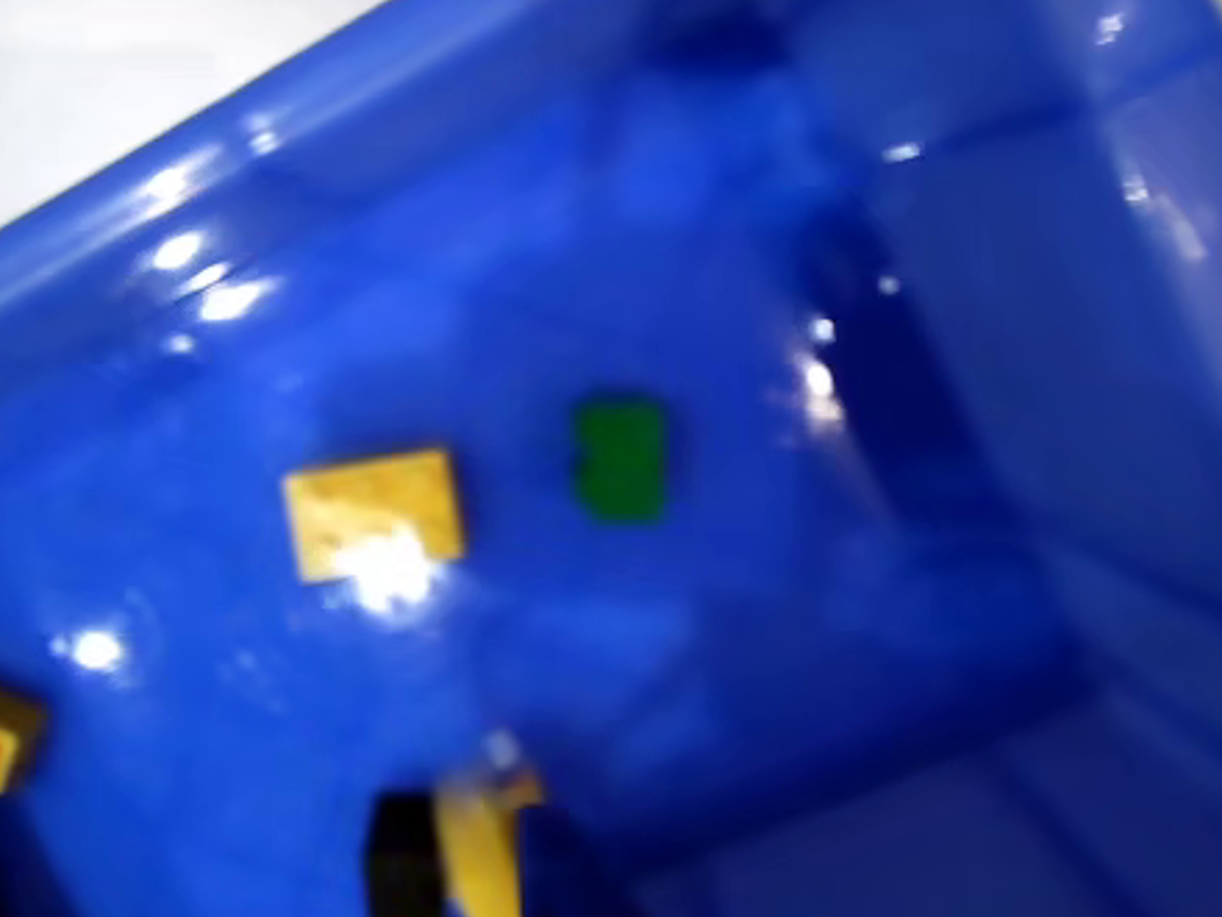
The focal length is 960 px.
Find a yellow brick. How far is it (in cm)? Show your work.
Location: (348, 507)
Opposite edges: (293, 529), (455, 502)
Span in pixels = √((455 - 293)² + (529 - 502)²) = 164 px
True span ≈ 2.5 cm
Depth = focal length · true span / span in pixels = 960 · 2.5 / 164 = 14.6 cm
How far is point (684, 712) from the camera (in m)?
0.154
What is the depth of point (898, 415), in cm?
14.4
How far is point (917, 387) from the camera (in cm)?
14.3
